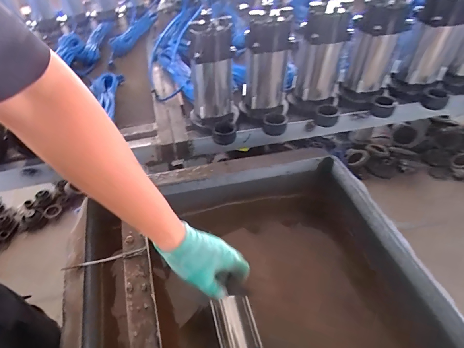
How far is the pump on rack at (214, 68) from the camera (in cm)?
70.8
